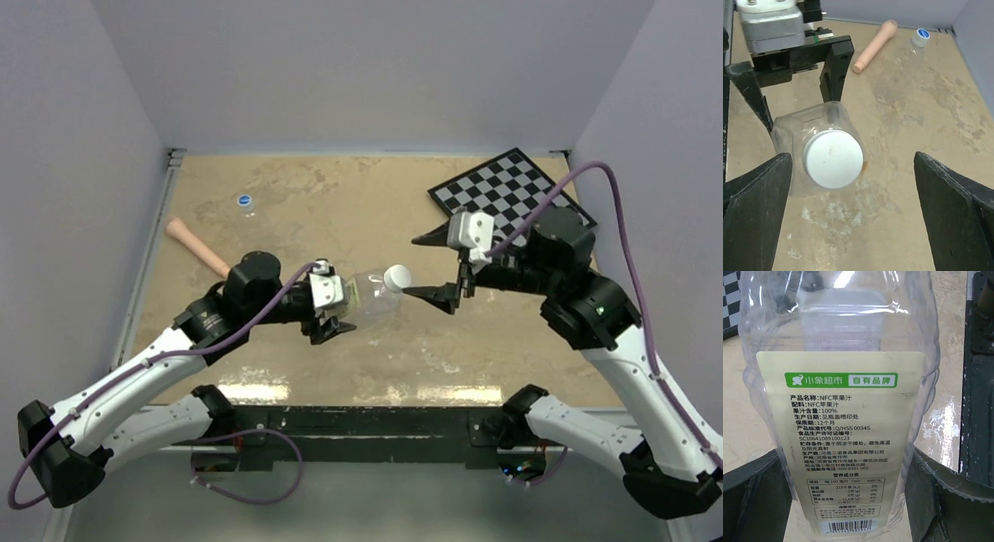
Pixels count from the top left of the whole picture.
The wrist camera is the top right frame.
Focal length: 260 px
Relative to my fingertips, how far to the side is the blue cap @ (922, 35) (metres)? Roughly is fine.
right by 0.13 m
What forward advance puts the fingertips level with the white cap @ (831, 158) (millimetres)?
around 11 mm
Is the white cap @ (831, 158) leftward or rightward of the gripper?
left
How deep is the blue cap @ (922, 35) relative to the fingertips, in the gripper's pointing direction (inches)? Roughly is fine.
around 15 in
